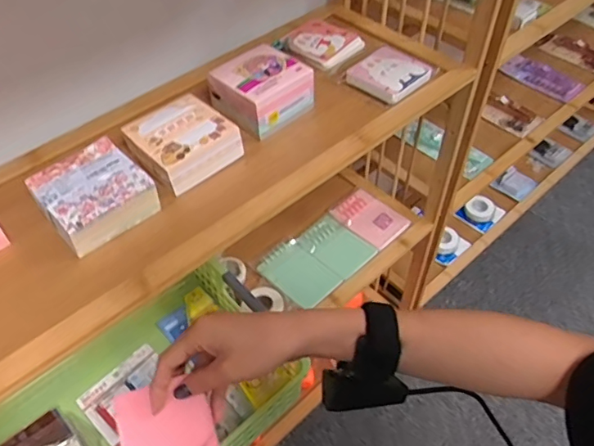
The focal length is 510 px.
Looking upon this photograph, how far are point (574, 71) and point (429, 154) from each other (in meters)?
0.416

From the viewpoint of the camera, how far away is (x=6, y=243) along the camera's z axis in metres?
0.435

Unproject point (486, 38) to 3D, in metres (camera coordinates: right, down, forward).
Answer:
(0.211, -0.206, 0.565)

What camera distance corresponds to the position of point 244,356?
39.7 centimetres

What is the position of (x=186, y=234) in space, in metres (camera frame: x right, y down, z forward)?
(-0.093, 0.010, 0.430)

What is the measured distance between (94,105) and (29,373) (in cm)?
42.4

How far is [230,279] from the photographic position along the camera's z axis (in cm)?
63.4

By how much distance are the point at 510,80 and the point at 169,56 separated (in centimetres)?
76.4

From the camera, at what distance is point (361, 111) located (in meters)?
0.552

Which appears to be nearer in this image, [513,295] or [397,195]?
[397,195]

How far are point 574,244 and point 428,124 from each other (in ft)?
2.052

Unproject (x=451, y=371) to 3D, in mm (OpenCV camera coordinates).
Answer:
(121, 117, 403)

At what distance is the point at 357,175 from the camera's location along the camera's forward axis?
0.871 meters

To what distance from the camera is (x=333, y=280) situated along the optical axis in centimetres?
74.1

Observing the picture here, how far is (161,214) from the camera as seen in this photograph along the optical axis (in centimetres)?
45.1

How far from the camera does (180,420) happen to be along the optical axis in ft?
1.381

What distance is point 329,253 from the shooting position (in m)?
0.765

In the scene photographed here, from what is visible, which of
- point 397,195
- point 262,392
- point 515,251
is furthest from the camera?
point 515,251

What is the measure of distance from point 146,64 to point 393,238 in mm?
429

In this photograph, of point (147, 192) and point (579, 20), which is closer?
point (147, 192)

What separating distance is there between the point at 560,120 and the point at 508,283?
1.302ft

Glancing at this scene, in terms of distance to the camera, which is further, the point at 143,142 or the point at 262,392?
the point at 262,392

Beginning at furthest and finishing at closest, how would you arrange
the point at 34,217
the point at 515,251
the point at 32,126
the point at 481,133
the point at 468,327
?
the point at 515,251, the point at 481,133, the point at 32,126, the point at 34,217, the point at 468,327
